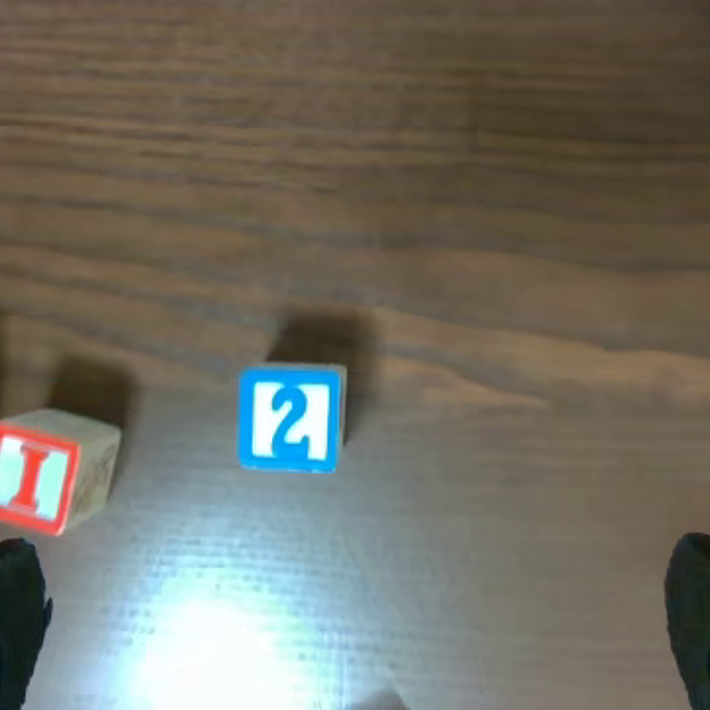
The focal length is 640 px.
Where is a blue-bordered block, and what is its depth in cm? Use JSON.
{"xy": [286, 393], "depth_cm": 18.9}
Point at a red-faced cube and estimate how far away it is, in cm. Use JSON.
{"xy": [46, 480], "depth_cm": 19.7}
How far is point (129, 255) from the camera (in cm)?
22.3
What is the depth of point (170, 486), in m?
0.23
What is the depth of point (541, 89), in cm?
21.0
